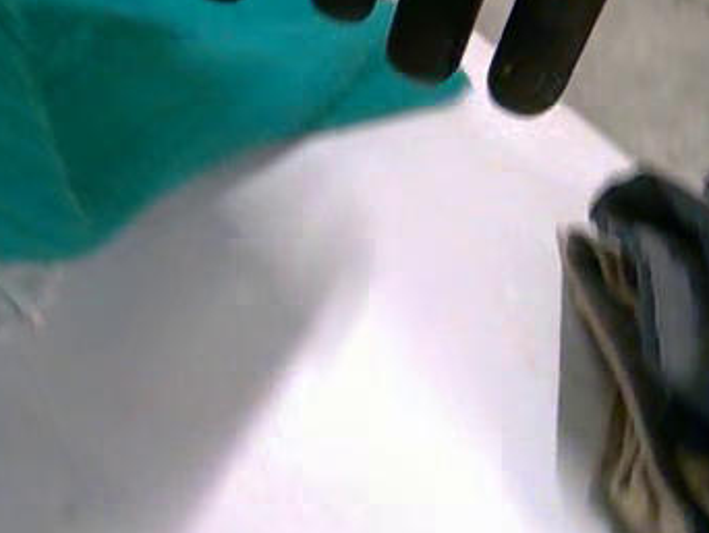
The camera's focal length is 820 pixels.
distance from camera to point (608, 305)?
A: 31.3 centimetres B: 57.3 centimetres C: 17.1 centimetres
A
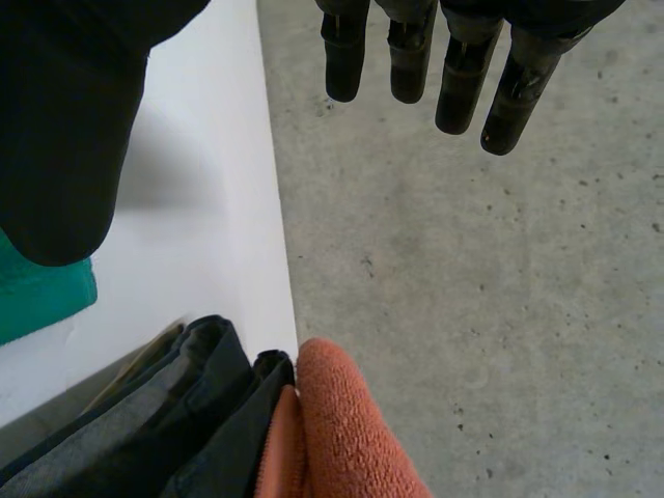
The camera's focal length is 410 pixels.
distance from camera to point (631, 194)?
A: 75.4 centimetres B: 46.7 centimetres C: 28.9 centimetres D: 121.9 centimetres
B
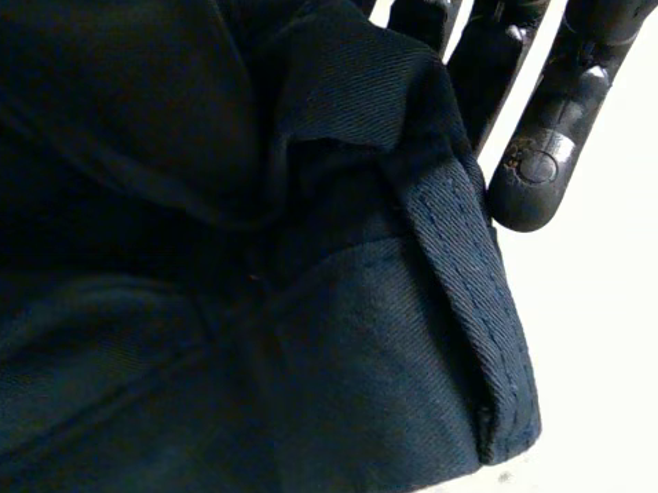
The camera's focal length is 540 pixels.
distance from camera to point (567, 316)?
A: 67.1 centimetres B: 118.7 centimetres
A
